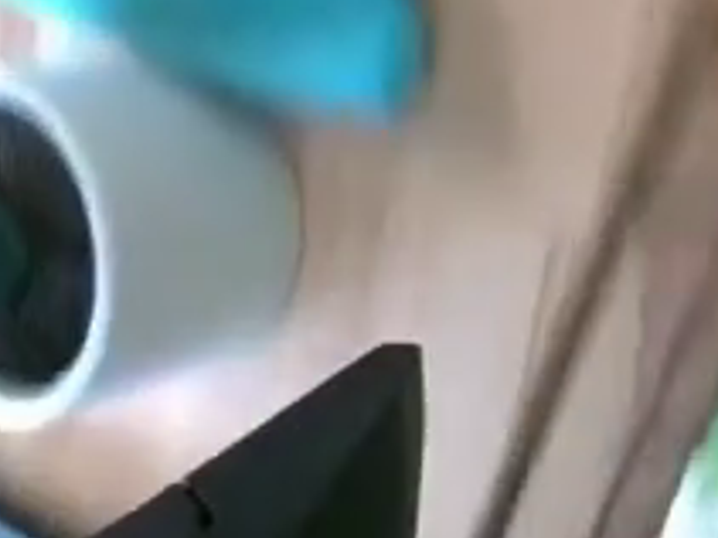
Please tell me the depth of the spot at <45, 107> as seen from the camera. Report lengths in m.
0.299

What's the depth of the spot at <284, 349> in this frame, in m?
0.360

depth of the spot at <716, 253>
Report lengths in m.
0.264

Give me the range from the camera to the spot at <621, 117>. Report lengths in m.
0.273

